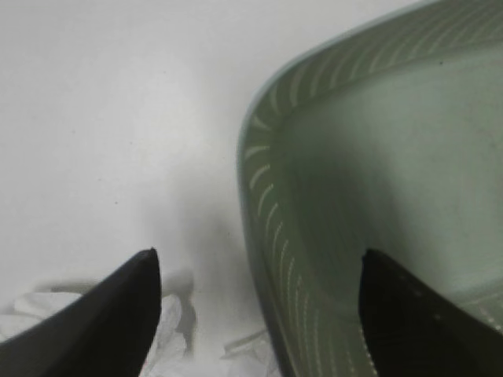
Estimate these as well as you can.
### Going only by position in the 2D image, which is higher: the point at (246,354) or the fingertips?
The fingertips

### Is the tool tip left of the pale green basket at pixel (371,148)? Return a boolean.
True

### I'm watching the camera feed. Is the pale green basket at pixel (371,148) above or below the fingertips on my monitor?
Above

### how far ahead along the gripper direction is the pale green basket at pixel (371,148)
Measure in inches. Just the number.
3.1

